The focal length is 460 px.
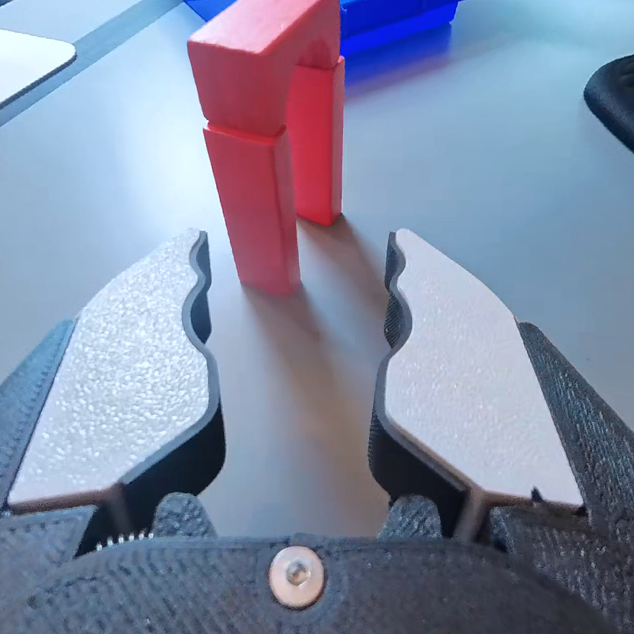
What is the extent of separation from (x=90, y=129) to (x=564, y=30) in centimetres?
40.1

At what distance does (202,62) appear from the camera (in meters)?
0.140

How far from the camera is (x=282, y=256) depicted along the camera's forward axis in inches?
7.89

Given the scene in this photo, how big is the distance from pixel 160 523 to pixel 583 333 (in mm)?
208

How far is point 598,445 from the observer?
73mm

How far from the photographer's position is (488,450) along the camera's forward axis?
0.072 metres

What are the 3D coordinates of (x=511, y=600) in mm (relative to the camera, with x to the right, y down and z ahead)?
(20, 29, 53)

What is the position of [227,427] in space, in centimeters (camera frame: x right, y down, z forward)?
(-3.8, 4.3, 19.3)

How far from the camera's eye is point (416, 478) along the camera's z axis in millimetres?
73

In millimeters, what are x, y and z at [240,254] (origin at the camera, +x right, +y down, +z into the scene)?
(-37, -31, 212)

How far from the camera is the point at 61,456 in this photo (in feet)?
0.221

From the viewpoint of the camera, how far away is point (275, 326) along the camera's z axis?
0.719 feet

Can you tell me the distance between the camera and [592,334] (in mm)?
213

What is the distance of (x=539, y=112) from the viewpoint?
0.310 metres
